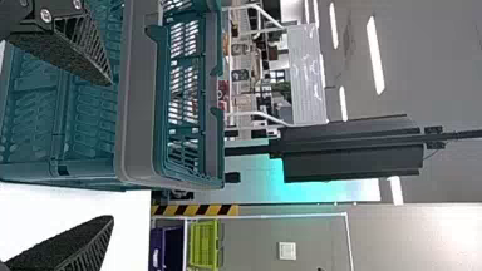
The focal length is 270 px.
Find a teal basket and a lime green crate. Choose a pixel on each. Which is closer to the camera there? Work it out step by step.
Teal basket: at (141, 107), depth ~ 30.6 cm
Lime green crate: at (201, 245), depth ~ 194.1 cm
Comparison: 30.6 < 194.1
Closer to the camera: teal basket
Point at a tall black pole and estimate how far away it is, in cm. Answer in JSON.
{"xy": [350, 142], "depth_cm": 141.4}
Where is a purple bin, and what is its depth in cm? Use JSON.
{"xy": [168, 255], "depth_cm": 194.9}
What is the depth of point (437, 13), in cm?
296.8
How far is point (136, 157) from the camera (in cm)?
29.5
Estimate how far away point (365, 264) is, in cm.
192.6
